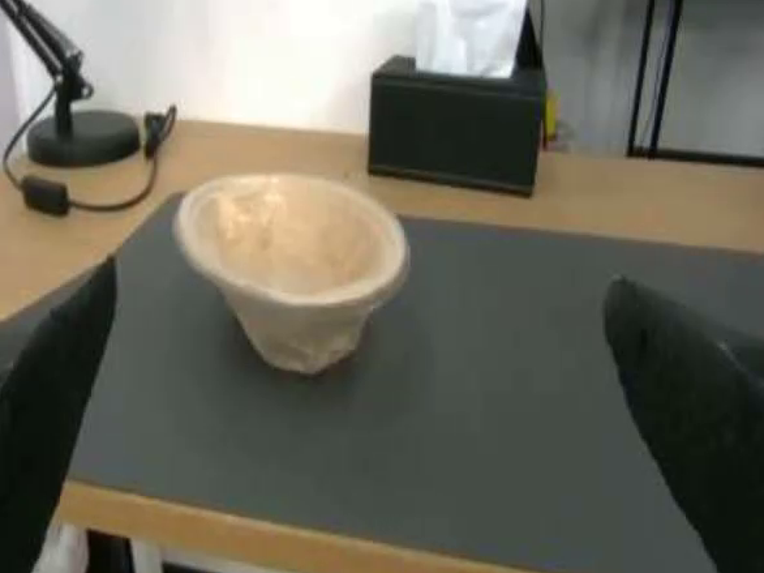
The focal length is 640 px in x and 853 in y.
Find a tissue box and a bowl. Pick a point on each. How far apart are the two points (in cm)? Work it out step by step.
Tissue box: pixel (442, 129), depth ≈ 73.5 cm
Bowl: pixel (304, 253), depth ≈ 52.1 cm
Difference across the image ≈ 19.8 cm
Depth difference = 73.5 - 52.1 = 21.4 cm
Straight-line distance = √(difference across the image² + depth difference²) = √(19.8² + 21.4²) = 29.2 cm
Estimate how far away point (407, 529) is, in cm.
34.4
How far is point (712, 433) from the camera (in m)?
0.10
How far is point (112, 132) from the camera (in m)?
0.82
